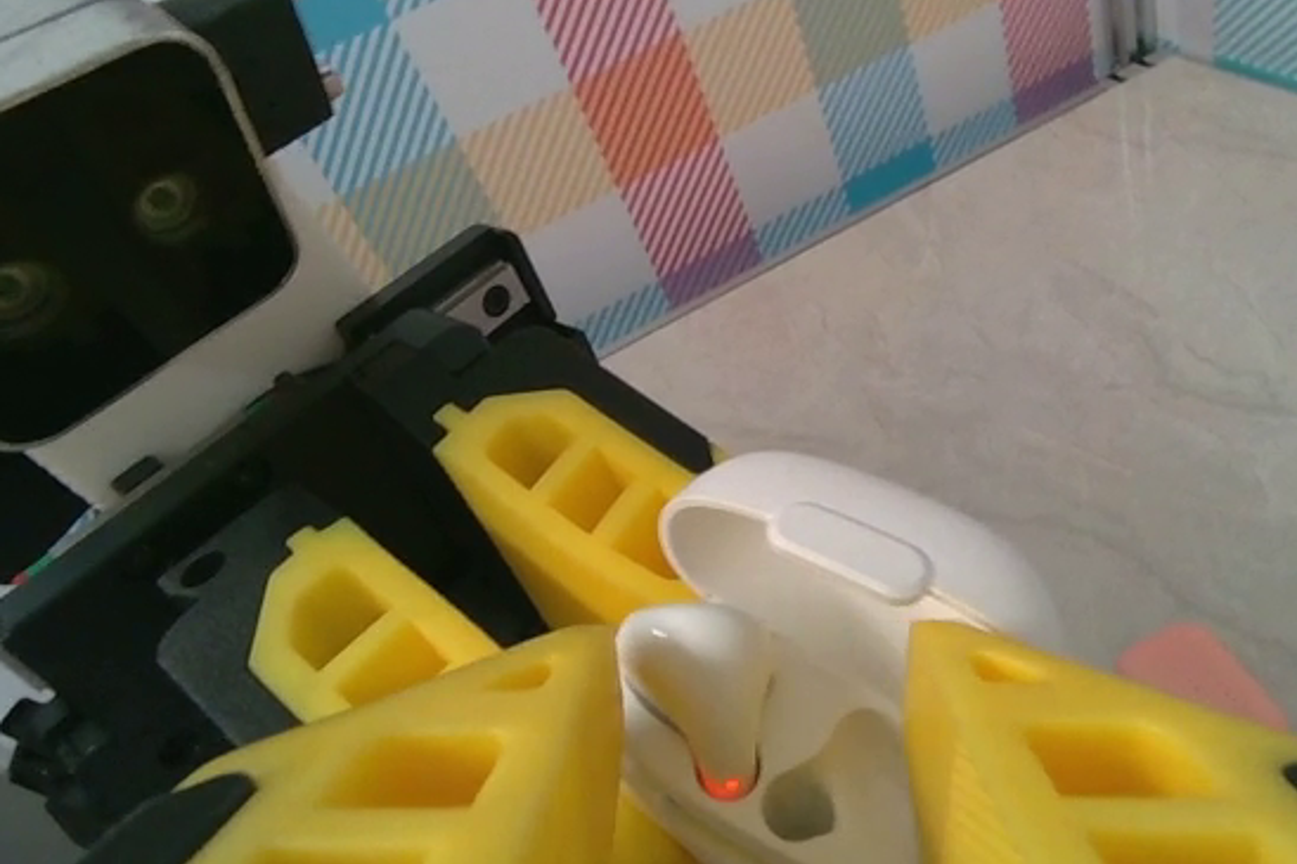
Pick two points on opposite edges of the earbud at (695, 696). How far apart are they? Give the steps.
Real size ≈ 1.7 cm
Opposite edges: (695, 604), (695, 772)
Apparent size = 772 - 604 = 168 px
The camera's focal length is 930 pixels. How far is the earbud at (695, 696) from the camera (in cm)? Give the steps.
Depth = focal length * real size / apparent size = 930 * 1.7 / 168 = 9.4 cm
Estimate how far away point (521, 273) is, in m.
0.170
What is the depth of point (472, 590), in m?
0.153
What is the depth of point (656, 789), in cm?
9.1
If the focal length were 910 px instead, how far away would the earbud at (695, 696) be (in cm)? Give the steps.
Depth = focal length * real size / apparent size = 910 * 1.7 / 168 = 9.2 cm
